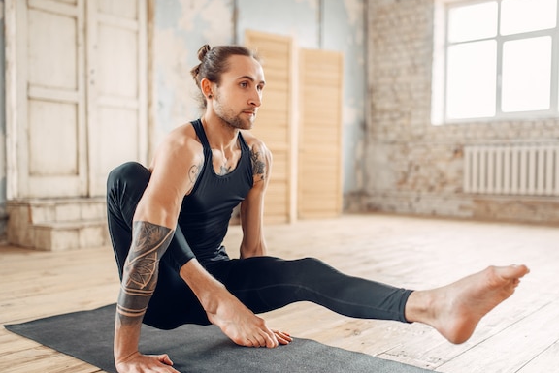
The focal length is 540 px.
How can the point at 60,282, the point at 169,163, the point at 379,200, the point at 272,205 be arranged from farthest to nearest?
the point at 379,200 > the point at 272,205 > the point at 60,282 > the point at 169,163

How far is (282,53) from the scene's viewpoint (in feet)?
19.4

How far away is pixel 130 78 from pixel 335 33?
317 cm

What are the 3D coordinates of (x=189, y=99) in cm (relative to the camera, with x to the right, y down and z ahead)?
(-93, -91, 564)

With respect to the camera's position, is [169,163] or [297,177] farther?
[297,177]

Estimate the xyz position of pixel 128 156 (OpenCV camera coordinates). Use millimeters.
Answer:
(-1409, -281, 5077)

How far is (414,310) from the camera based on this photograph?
1275 mm

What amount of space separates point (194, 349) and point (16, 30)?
3.57 m

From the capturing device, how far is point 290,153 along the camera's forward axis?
6.04 metres

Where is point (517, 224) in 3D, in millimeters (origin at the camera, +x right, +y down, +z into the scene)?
(2676, 425, 6064)

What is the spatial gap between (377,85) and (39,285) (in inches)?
231

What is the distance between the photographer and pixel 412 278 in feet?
9.84

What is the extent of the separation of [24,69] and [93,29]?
28.7 inches

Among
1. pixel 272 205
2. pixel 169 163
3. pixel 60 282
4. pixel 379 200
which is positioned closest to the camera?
pixel 169 163

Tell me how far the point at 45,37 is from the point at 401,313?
4164mm

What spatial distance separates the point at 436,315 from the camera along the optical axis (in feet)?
4.12

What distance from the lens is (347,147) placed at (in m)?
7.44

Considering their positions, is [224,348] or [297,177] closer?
[224,348]

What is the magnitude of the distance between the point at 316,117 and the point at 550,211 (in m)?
2.89

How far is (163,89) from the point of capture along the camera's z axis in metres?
5.37

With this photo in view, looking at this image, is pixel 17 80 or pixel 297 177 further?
pixel 297 177

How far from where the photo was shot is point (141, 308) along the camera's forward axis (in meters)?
1.48

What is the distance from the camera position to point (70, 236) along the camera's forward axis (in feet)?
13.1
